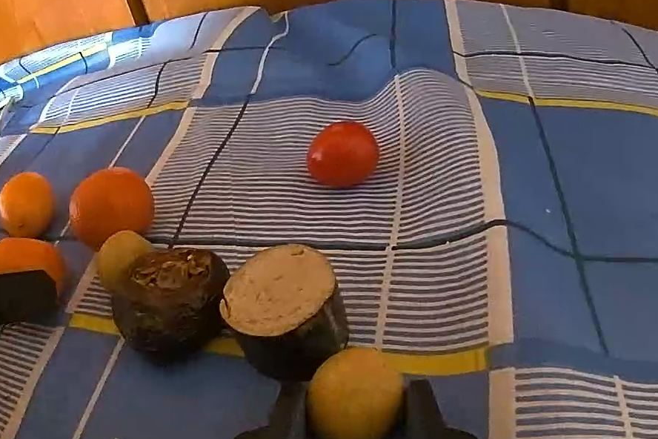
[INFO] width of the small yellow fruit at (354, 391) in scene: 1.0 in
[INFO] width of the red tomato at (341, 157): 1.2 in
[INFO] 3D distance between the red tomato at (341, 157) and the small yellow fruit at (354, 391): 4.1 in
